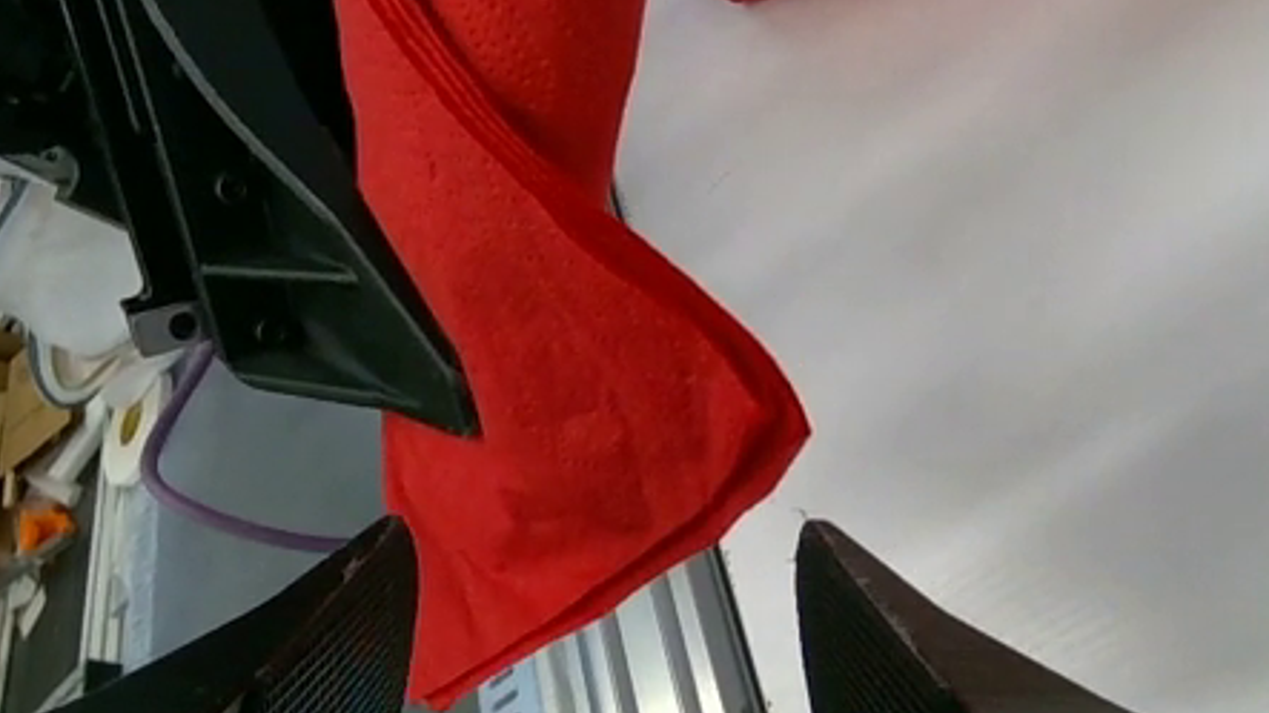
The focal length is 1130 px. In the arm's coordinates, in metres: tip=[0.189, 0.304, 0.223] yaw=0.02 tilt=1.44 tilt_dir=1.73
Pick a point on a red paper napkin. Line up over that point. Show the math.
Red paper napkin: at (637, 419)
Where the gripper would land: (678, 578)
Error right in the image ≈ 0.006 m (measured in the arm's xy plane; from this camera angle, the point appears left of the landing spot)
Error up in the image ≈ 0.017 m
Image right, in the arm's axes = (cos(yaw), sin(yaw)) = (cos(0.02), sin(0.02)) = (1.000, 0.020)
Image up, in the arm's axes = (-sin(yaw), cos(yaw)) = (-0.020, 1.000)
Move = error right × image right + error up × image up = 0.006 × (1.000, 0.020) + 0.017 × (-0.020, 1.000) = (0.006, 0.017) m
Goal = tip + move = (0.189, 0.304) + (0.006, 0.017) = (0.195, 0.321) m
Distance to move = √(0.006² + 0.017²) = 0.018 m
Already lined up (within 0.02 m)? 0.018 < 0.02, so yes
